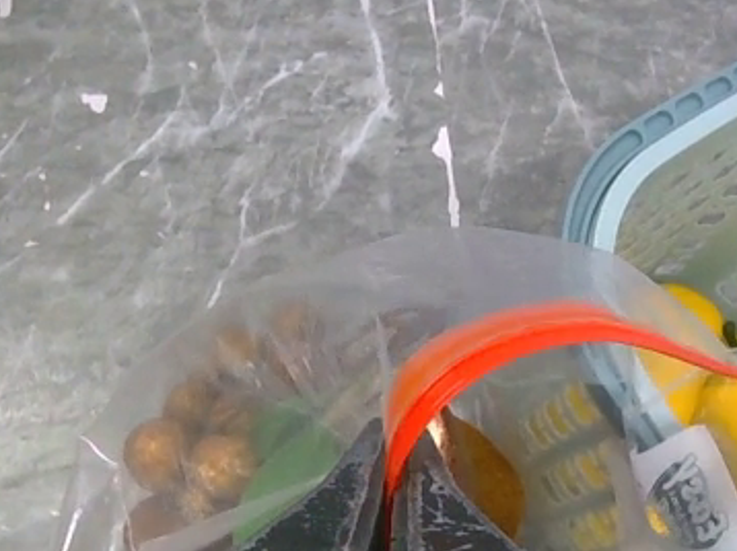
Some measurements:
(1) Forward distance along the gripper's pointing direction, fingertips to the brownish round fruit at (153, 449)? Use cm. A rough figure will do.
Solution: 9
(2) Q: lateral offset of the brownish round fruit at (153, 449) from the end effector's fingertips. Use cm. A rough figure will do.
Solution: 12 left
